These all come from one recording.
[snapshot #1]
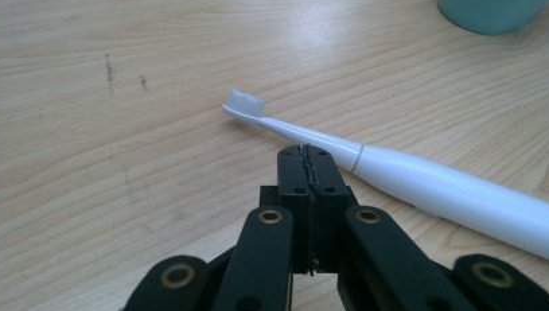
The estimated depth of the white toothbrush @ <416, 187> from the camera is 14 centimeters.
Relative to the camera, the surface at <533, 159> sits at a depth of 17 centimeters.
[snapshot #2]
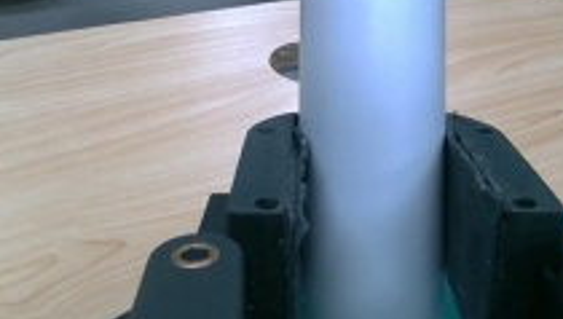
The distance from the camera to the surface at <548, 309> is 7 centimeters.
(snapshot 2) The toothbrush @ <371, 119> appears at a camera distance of 9 centimeters.
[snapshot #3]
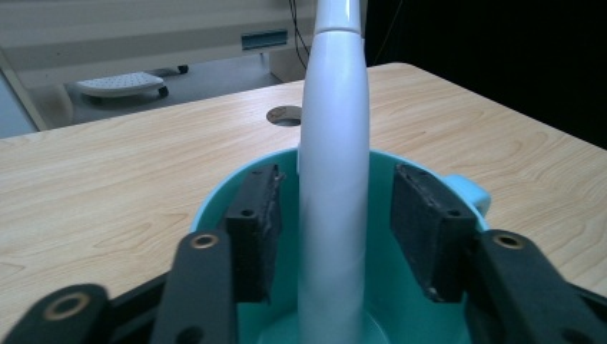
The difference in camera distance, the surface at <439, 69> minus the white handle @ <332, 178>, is 97 centimeters.
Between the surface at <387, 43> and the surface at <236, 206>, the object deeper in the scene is the surface at <387, 43>.
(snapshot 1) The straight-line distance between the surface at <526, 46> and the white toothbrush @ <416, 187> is 19 centimeters.
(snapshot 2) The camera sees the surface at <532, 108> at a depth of 33 centimeters.
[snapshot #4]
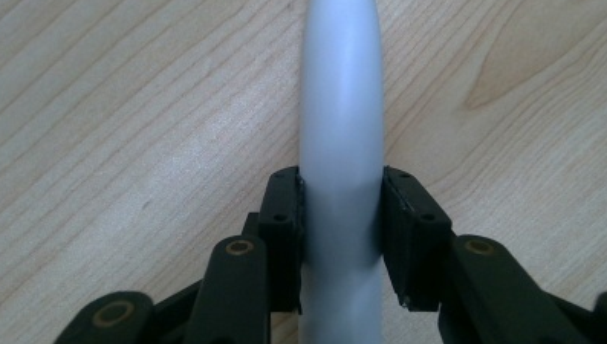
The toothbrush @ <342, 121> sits 9 centimeters from the camera.
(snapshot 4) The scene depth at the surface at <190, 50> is 11 centimeters.
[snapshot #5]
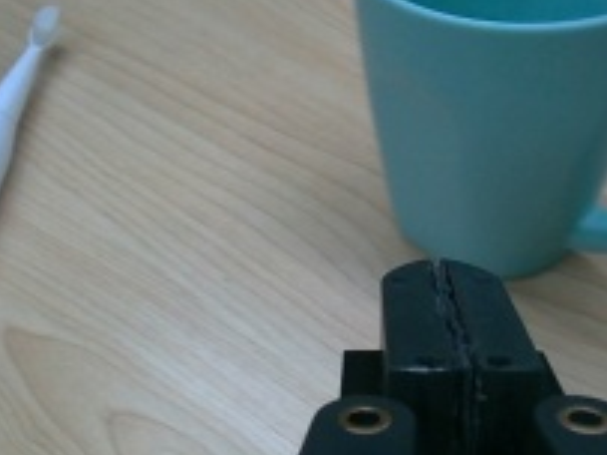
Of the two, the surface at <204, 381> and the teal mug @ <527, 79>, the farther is the surface at <204, 381>.
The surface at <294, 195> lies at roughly 26 centimeters from the camera.
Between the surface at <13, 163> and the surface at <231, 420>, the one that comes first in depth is the surface at <231, 420>.
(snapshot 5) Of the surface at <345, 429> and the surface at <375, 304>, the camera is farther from the surface at <375, 304>.
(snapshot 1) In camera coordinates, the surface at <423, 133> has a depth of 18 centimeters.
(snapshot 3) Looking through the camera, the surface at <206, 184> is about 26 centimeters away.
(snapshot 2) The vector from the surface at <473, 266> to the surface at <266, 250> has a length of 3 centimeters.
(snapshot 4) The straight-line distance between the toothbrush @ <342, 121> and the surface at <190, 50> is 6 centimeters.
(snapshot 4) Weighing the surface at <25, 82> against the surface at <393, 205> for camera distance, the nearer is the surface at <393, 205>.
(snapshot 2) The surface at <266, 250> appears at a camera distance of 7 centimeters.
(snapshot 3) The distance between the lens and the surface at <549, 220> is 23 centimeters.
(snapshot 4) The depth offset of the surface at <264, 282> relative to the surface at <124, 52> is -5 centimeters.
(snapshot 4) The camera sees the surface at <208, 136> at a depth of 11 centimeters.
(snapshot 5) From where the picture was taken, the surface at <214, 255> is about 24 centimeters away.
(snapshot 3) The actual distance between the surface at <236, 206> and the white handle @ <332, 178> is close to 3 centimeters.
